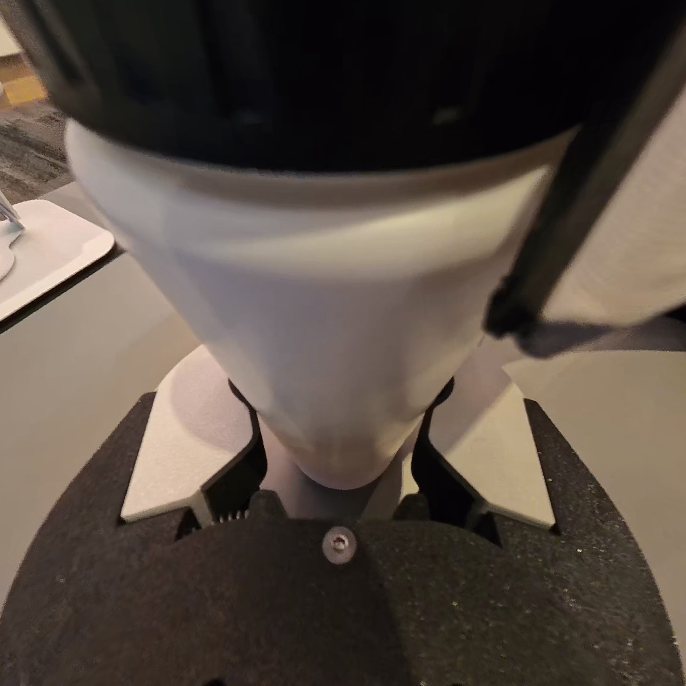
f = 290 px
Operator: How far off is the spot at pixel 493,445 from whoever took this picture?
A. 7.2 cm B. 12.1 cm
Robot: A. 7.2 cm
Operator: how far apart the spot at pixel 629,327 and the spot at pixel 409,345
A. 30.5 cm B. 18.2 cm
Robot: A. 30.5 cm
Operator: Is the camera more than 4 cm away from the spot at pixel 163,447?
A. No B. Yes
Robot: B. Yes
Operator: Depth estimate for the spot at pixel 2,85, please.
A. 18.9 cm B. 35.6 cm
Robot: A. 18.9 cm
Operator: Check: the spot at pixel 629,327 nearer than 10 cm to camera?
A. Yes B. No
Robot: B. No
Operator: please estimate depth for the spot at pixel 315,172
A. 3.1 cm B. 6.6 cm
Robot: A. 3.1 cm
